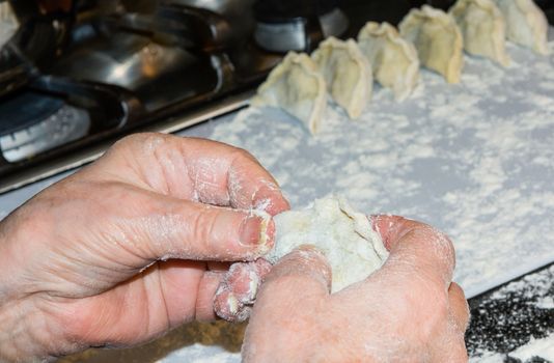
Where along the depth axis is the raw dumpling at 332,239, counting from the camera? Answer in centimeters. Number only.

54.6

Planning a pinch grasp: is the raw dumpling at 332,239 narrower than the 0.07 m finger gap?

Yes.

